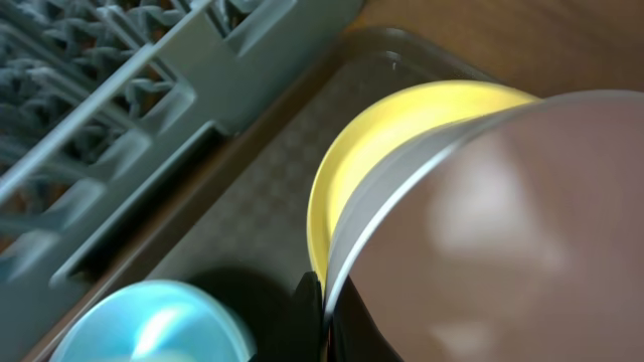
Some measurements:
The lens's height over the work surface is 22.3 cm.
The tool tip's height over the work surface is 12.3 cm.
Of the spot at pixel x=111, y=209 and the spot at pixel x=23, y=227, the spot at pixel x=111, y=209 is lower.
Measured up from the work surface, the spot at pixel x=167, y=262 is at 0.0 cm.
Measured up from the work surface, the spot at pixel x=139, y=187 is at 3.5 cm.
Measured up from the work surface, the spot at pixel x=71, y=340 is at 4.4 cm.
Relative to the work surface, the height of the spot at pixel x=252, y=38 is 5.7 cm.
